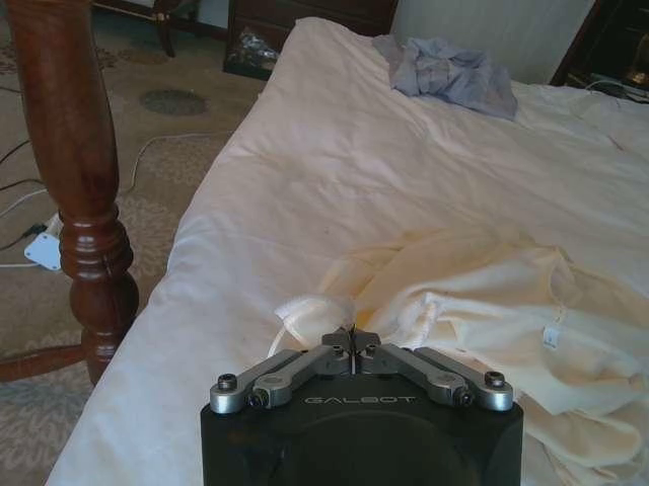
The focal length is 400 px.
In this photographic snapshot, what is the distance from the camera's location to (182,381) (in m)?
0.322

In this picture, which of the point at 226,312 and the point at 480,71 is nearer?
the point at 226,312

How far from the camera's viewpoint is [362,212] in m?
0.598

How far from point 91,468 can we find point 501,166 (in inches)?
33.80

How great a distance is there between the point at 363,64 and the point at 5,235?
121.9 centimetres

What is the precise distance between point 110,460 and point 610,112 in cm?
169.2

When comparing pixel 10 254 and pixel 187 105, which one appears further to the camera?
pixel 187 105

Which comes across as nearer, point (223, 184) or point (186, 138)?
point (223, 184)

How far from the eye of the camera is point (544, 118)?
1273mm

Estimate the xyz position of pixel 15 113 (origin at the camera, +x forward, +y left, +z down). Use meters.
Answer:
(1.734, 1.372, -0.588)

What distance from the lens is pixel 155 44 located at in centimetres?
285.8

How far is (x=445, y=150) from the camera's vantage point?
86.9 cm

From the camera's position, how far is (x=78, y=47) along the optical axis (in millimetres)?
437

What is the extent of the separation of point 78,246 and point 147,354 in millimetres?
339

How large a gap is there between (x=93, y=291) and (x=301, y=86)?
0.618 meters

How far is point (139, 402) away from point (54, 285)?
3.322ft

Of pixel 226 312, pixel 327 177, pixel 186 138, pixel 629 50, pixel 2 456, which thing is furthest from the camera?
pixel 629 50

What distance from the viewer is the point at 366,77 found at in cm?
114.3

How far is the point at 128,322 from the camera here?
0.712m

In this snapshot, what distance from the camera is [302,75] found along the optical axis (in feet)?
3.274

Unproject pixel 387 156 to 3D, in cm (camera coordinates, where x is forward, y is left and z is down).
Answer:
(74.7, -11.1, -17.1)

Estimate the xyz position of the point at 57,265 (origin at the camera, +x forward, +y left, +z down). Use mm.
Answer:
(1123, 770, 51)

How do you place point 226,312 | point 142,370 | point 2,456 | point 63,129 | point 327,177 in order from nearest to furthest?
point 142,370 < point 226,312 < point 63,129 < point 327,177 < point 2,456
